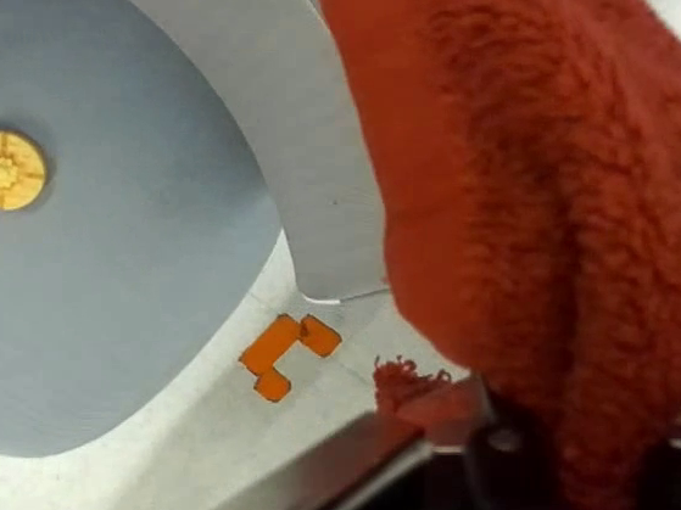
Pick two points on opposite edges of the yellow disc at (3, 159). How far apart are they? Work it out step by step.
Real span ≈ 7.0 cm
Edges: (3, 130), (3, 209)
Span in pixels = 209 − 130 = 79 px
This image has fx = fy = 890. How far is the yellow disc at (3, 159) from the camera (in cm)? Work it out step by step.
Distance = focal length × real span ÷ span in pixels = 890 × 7.0 ÷ 79 = 78.9 cm
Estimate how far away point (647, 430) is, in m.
0.136
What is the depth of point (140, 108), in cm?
82.6
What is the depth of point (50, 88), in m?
0.805
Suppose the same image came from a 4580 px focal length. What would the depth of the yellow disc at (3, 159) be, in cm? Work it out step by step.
Distance = focal length × real span ÷ span in pixels = 4580 × 7.0 ÷ 79 = 405.8 cm
